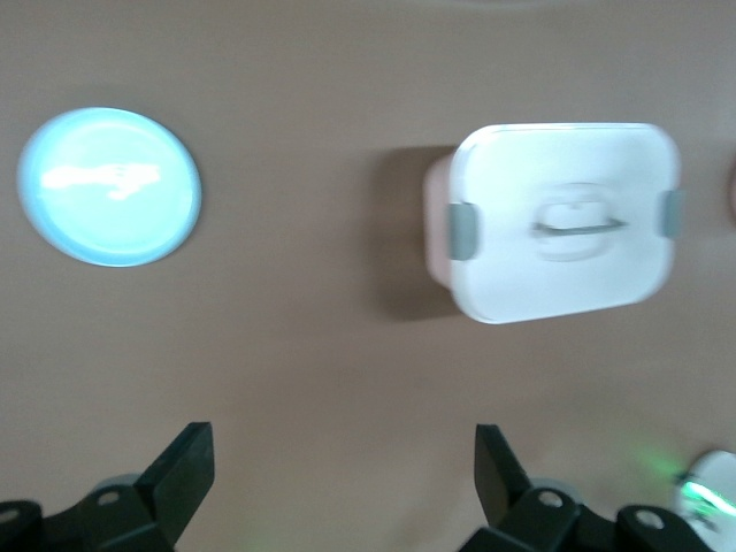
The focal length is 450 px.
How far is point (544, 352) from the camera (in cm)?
77.2
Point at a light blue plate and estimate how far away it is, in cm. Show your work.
Location: (110, 190)
Edges: (109, 108), (109, 266)
Size in the image = 266 - 108 = 158 px
Actual size ≈ 18.6 cm
Distance from the camera = focal length * actual size / size in the image = 450 * 18.6 / 158 = 53.0 cm
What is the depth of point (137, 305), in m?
0.574
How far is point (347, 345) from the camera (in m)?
0.666
